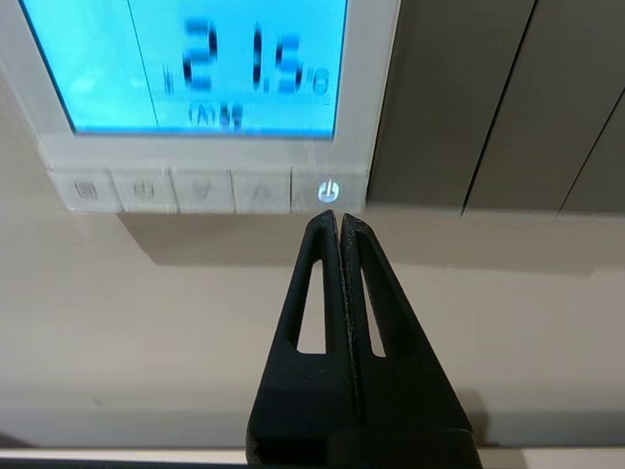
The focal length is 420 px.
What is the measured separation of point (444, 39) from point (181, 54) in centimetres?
5.8

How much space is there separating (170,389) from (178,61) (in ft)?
0.688

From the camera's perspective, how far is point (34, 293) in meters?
0.177

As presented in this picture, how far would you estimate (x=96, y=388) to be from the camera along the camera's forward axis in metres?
0.244

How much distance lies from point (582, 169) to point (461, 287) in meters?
0.077

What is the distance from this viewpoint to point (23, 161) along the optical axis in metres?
0.129

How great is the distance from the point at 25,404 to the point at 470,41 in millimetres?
309

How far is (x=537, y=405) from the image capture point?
271mm

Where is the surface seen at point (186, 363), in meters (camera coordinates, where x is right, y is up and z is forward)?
(-0.068, -0.069, 0.225)

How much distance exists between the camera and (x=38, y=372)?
9.04 inches

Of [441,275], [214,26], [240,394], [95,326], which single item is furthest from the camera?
[240,394]

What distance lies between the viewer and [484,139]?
0.111m

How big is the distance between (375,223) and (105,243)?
10.0 cm

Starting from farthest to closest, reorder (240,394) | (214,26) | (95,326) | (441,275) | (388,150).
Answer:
1. (240,394)
2. (95,326)
3. (441,275)
4. (388,150)
5. (214,26)

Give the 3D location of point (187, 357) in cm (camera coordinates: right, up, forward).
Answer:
(-6.5, -6.5, 22.0)

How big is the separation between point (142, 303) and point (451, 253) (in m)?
0.132

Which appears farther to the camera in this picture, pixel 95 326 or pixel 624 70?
pixel 95 326

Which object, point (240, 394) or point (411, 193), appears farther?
point (240, 394)

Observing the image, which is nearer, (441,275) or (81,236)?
(81,236)

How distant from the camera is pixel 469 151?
11.3 centimetres

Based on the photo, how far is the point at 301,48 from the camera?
0.092 m

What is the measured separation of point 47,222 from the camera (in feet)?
0.486

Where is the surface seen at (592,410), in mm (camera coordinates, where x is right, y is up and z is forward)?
(185, -116, 279)
